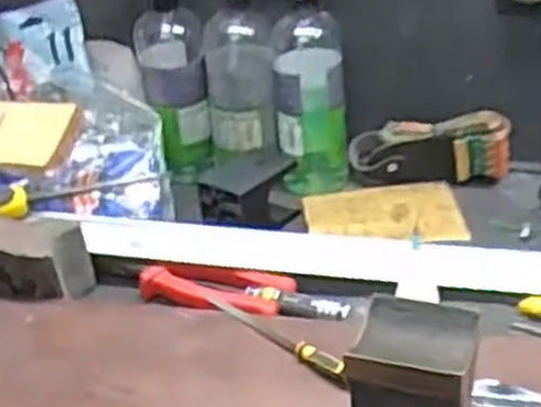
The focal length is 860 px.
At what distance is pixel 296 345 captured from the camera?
593 mm

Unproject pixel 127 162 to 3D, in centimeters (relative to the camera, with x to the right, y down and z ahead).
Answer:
(-13.6, -3.8, 83.7)

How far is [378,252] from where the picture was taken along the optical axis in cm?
74.2

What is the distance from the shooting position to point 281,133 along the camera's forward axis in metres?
0.849

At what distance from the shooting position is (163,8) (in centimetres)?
83.2

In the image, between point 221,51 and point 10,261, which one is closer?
point 10,261

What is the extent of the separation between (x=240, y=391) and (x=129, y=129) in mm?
365

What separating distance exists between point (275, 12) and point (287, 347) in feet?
1.136

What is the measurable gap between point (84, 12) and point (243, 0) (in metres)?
0.195

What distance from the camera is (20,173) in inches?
31.90

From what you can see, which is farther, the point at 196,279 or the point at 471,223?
the point at 471,223

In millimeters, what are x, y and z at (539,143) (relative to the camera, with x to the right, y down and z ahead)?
(253, -56, 818)

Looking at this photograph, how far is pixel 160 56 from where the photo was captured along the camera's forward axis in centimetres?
85.6

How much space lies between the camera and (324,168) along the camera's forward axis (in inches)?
33.58

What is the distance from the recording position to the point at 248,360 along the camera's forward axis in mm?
589

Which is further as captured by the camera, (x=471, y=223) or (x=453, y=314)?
(x=471, y=223)

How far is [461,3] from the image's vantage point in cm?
93.4

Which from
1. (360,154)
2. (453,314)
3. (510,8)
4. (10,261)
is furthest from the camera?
(360,154)

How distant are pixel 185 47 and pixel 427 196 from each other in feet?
0.907

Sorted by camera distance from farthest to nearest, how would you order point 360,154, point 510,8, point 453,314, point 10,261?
point 360,154, point 510,8, point 10,261, point 453,314

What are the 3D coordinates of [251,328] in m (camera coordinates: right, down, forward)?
(-0.014, 0.091, 0.625)

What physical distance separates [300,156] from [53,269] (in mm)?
267

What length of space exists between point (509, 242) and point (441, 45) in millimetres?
288
